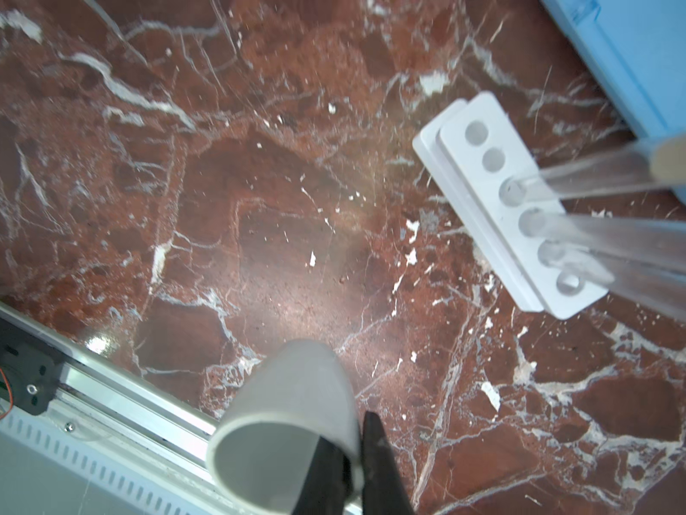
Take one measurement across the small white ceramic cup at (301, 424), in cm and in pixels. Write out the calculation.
Real size ≈ 4.1 cm
Opposite edges: (208, 447), (356, 411)
Size in the image = √((356 - 208)² + (447 - 411)²) = 152 px
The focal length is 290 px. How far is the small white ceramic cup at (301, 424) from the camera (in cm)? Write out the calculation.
Distance from the camera = focal length · real size / size in the image = 290 · 4.1 / 152 = 7.8 cm
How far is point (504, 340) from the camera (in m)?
0.243
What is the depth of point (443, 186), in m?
0.224
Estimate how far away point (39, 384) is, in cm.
28.5
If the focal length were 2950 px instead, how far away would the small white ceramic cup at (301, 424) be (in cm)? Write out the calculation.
Distance from the camera = focal length · real size / size in the image = 2950 · 4.1 / 152 = 79.6 cm
